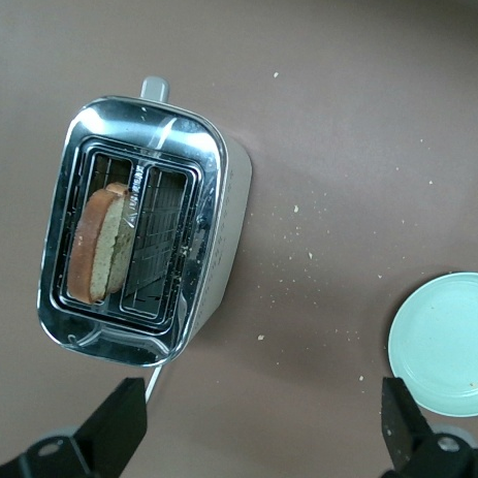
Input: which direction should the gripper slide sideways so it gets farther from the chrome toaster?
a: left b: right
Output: b: right
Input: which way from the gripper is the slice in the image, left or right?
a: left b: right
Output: a: left
